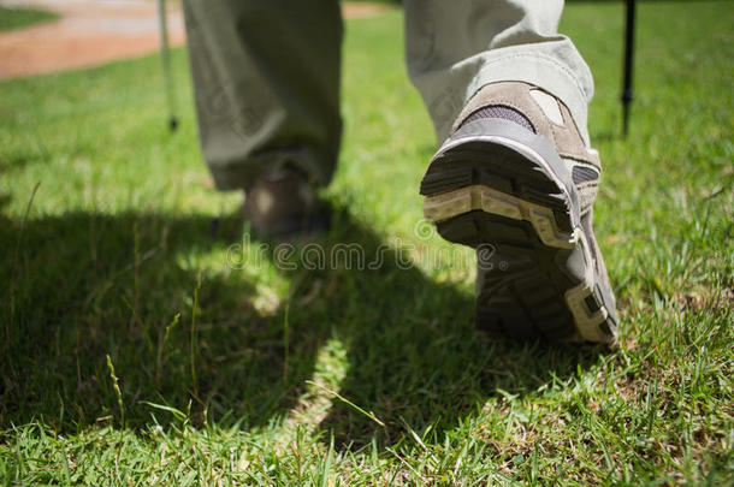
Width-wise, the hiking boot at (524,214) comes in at 12.7 cm.
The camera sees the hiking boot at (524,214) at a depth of 47.3 cm.
